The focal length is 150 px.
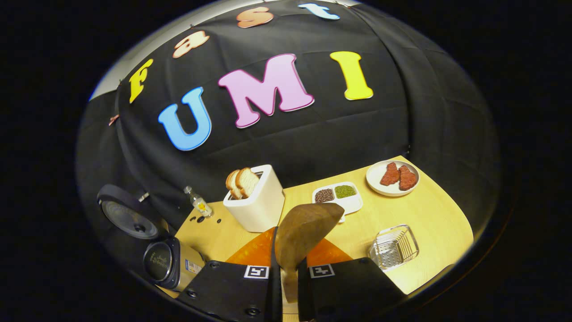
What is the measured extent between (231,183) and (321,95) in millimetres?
538

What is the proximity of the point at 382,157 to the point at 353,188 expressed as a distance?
429mm

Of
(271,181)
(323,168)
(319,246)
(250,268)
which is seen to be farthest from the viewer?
(323,168)

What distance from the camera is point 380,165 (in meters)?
0.498

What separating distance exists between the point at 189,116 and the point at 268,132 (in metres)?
0.399

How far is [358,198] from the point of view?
1.348 ft

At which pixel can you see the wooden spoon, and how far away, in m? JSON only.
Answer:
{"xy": [304, 230], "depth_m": 0.071}

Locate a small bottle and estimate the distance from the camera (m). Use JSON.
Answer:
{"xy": [199, 203], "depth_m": 0.526}

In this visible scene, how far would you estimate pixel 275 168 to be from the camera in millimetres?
677

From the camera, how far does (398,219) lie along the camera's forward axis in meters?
0.282

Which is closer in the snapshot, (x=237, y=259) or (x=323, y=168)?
(x=237, y=259)

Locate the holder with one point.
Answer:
(394,247)

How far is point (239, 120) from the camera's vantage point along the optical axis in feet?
1.861

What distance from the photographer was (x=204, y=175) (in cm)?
65.8

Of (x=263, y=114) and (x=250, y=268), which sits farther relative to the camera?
(x=263, y=114)

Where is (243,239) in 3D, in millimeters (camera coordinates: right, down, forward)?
(-149, 293, 412)

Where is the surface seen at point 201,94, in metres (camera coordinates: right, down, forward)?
(-0.390, -0.360, 0.490)

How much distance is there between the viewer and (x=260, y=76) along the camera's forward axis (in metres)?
0.493

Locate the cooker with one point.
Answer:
(167, 264)

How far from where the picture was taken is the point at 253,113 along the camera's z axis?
1.842 feet

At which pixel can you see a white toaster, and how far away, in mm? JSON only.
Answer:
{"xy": [257, 201], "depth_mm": 362}

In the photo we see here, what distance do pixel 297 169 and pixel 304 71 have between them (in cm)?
52.4
